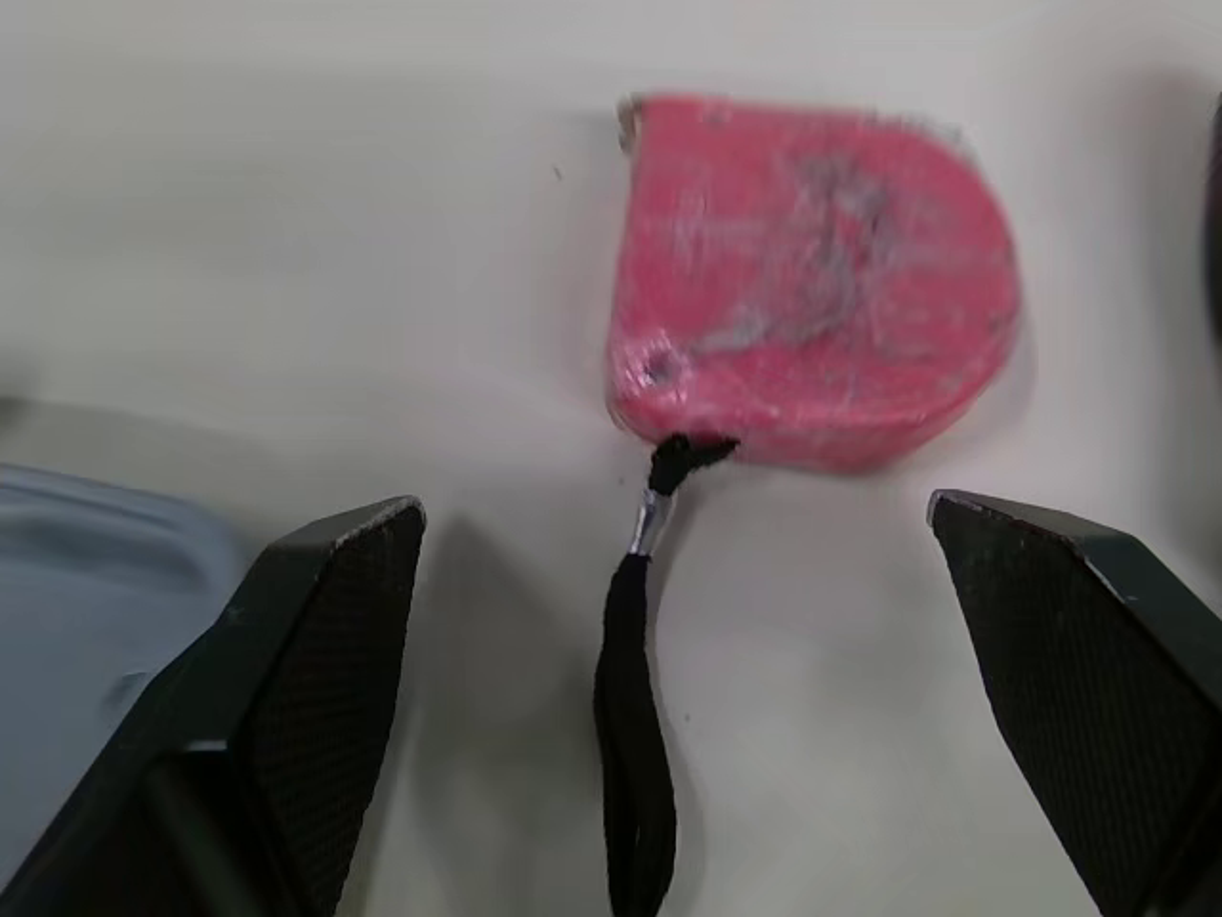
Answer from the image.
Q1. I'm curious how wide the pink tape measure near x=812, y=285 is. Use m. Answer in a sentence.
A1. The span of the pink tape measure near x=812, y=285 from edge to edge is 0.057 meters.

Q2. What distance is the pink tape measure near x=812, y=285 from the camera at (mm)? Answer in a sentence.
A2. The camera sees the pink tape measure near x=812, y=285 at a depth of 105 millimeters.

